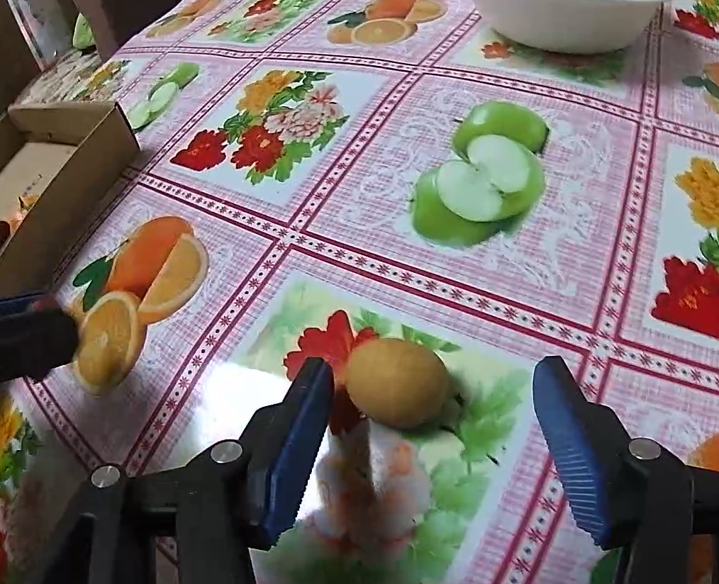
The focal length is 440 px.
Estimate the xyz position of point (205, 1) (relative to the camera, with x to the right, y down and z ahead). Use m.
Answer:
(-0.180, -0.303, 0.375)

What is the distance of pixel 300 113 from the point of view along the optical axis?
21.8cm

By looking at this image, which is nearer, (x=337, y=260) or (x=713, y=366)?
(x=713, y=366)

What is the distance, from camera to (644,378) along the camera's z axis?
111 mm

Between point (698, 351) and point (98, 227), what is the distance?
281mm

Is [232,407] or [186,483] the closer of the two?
[186,483]

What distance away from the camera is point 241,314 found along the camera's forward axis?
6.25 inches

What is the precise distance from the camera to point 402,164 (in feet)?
0.593

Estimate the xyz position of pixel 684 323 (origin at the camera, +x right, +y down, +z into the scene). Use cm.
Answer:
(10.6, 1.3, 11.5)

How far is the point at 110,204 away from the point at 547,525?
25.6cm

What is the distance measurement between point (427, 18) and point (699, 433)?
0.289m

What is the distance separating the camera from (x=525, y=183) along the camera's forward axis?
16.0cm

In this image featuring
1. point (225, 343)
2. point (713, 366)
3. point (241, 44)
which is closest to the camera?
point (713, 366)

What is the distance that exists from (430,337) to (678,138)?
0.152 meters

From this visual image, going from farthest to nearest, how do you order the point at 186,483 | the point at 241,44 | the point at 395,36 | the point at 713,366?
the point at 241,44 > the point at 395,36 > the point at 713,366 > the point at 186,483

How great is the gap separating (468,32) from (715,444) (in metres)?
0.261

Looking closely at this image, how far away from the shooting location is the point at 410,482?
0.376 feet

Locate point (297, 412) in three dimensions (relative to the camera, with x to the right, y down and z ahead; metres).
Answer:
(-0.014, 0.027, 0.093)

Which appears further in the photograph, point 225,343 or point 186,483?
point 225,343

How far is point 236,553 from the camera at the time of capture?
5.6 cm

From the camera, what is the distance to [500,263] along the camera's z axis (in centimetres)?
14.5

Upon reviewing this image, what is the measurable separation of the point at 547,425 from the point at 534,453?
2.0 cm

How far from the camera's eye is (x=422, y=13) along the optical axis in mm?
261
